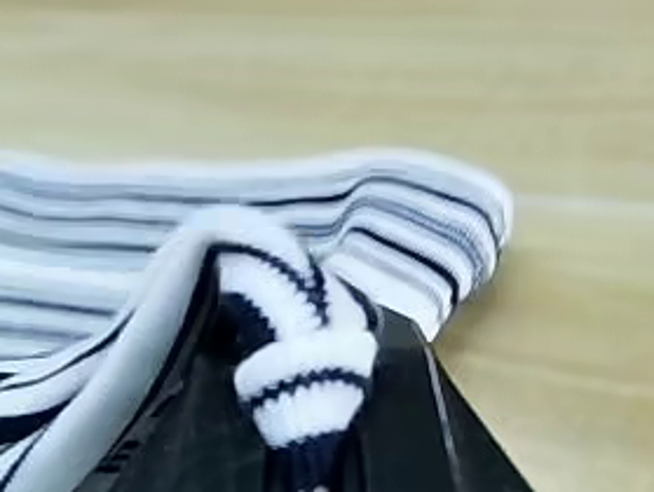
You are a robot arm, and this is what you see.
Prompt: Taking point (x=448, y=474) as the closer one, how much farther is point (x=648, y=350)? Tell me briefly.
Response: Roughly 83 mm farther from the camera.

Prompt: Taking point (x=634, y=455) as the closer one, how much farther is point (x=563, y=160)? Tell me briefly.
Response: Roughly 52 mm farther from the camera.

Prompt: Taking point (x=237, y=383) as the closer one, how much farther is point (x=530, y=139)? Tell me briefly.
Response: Roughly 124 mm farther from the camera.

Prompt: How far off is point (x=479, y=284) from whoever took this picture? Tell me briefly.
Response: Around 156 mm.

